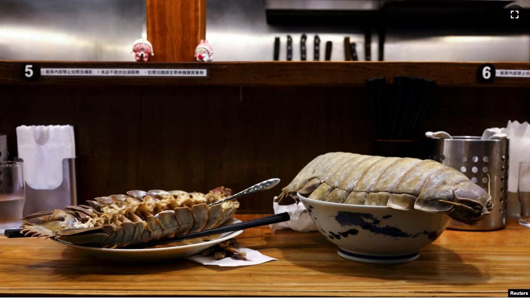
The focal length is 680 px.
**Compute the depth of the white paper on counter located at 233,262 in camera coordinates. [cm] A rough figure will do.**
Around 81 cm.

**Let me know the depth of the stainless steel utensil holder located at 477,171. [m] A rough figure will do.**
Around 0.96 m.

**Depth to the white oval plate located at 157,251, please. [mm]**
Around 782 mm.

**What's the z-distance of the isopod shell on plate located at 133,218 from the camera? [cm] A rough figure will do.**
Around 84 cm.

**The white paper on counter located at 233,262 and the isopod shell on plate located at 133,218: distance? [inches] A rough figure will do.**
Around 5 in.

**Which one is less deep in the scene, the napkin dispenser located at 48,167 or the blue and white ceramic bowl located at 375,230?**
The blue and white ceramic bowl.

